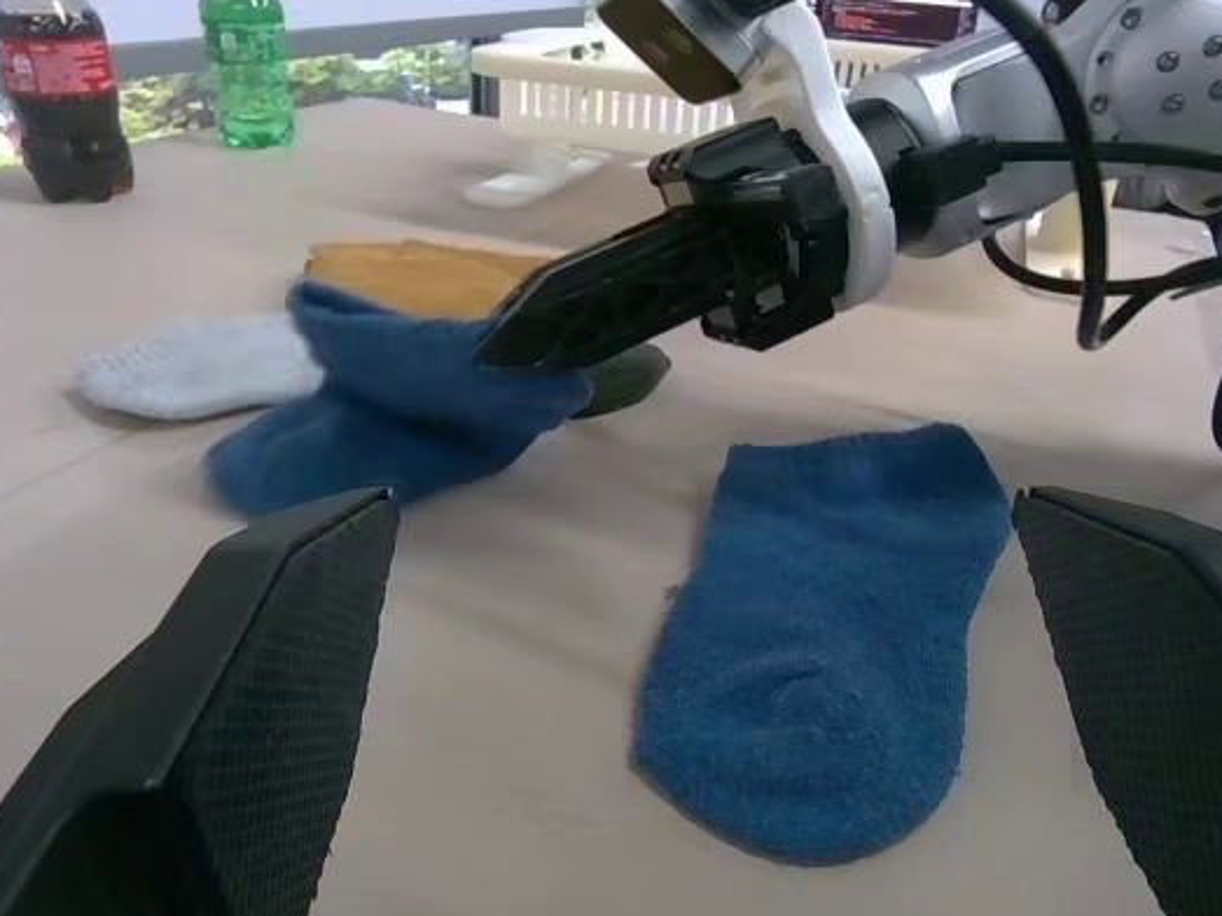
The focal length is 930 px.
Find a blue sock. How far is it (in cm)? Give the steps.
Position in the image: (800, 709)
Edges: (676, 602), (967, 664)
Apparent size = √((967 − 676)² + (664 − 602)²) = 298 px
Physical size ≈ 7.6 cm
Depth = focal length × physical size ÷ apparent size = 930 × 7.6 ÷ 298 = 23.7 cm
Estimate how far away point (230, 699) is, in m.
0.06
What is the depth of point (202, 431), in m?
0.33
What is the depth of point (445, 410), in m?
0.30
